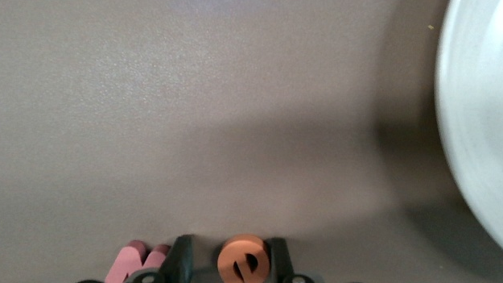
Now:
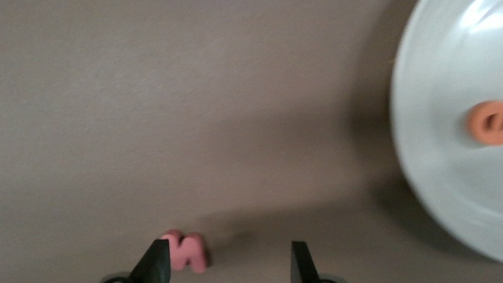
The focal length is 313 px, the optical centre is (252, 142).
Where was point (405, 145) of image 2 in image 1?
[458, 151]
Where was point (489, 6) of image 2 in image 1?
out of view
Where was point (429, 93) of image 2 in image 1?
[485, 87]
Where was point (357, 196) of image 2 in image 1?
[386, 216]
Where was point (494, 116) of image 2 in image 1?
out of view
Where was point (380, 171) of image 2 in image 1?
[416, 185]
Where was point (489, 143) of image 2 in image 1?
out of view
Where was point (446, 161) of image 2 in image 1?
out of view
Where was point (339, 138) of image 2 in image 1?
[365, 140]
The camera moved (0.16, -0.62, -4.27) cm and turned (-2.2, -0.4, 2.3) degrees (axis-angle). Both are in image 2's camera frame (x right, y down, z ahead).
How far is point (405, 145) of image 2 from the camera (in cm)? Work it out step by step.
Match in image 1: (458, 151)
Lens distortion: small
Corrected for the turn = (458, 151) rotated by (2.2, 0.4, -2.3) degrees = (461, 131)
Disparity in x = 461 − 405 = 56 px
Pixels from centre = 461 − 252 = 209 px
Depth = (focal length × move right − pixels from centre × move ahead) ÷ disparity = (313 × 0.16 − 209 × (-4.27)) ÷ 56 = (50.08 − (-892.43)) ÷ 56 = 942.51 ÷ 56 = 16.8 cm
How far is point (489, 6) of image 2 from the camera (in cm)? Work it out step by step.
Match in image 1: out of view, so can't triangulate
Depth ≈ 17.0 cm
